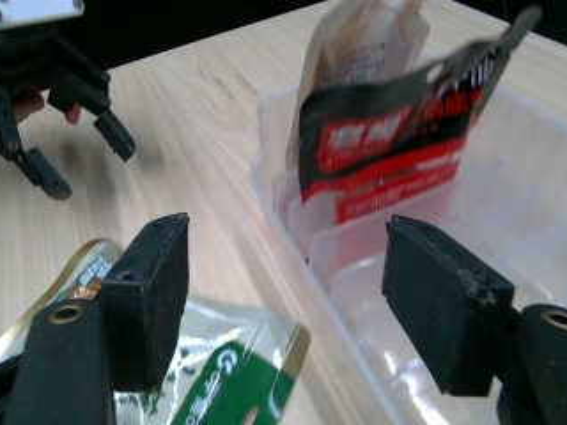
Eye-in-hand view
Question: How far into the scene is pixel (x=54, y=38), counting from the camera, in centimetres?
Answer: It's 27.0 centimetres away.

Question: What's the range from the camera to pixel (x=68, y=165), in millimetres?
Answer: It's 354 millimetres away.

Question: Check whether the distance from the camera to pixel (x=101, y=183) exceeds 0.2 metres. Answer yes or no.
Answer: yes

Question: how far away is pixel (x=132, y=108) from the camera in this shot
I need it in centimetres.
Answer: It's 41.4 centimetres away.

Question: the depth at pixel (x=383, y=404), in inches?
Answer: The depth is 6.4 inches.

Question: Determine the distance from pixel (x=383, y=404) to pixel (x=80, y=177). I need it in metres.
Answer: It's about 0.311 metres.

